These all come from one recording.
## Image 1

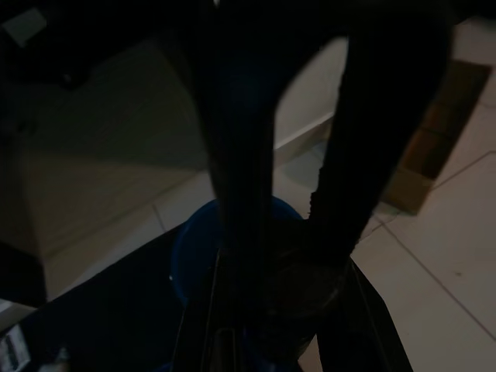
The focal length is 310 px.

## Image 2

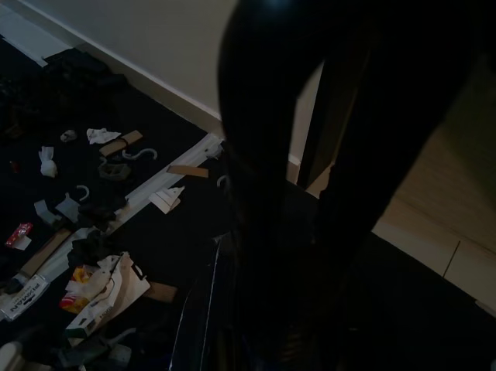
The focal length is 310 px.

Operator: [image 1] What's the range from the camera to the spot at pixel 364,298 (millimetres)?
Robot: About 68 millimeters
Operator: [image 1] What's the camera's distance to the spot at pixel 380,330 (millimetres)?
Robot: About 63 millimeters
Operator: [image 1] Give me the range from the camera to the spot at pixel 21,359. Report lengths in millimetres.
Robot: About 803 millimeters
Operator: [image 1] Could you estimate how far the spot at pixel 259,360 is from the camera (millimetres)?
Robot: About 75 millimeters
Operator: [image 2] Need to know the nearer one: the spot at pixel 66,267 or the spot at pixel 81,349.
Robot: The spot at pixel 81,349
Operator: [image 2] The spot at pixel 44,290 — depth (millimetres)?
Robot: About 686 millimeters
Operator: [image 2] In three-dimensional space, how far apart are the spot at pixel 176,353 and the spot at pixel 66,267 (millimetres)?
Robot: About 787 millimeters
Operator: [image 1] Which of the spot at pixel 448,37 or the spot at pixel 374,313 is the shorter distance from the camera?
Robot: The spot at pixel 448,37
